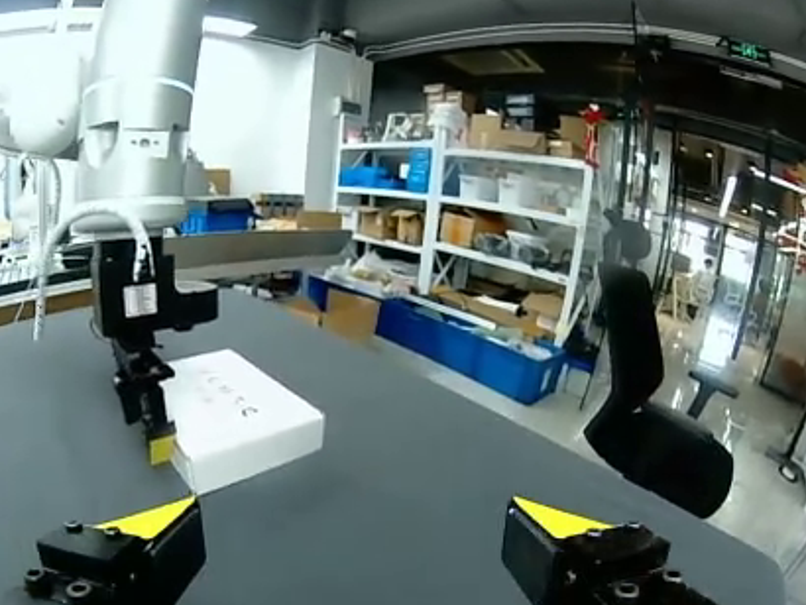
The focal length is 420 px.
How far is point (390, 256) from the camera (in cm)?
377.8
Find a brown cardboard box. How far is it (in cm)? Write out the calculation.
Position in the image: (350, 315)
Edges: (327, 309), (376, 323)
Apparent size = sqrt((376 - 327)^2 + (323 - 309)^2) = 51 px
Actual size: about 29.3 cm
Depth = focal length * actual size / apparent size = 420 * 29.3 / 51 = 241.3 cm
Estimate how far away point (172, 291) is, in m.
0.314
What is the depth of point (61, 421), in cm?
38.1
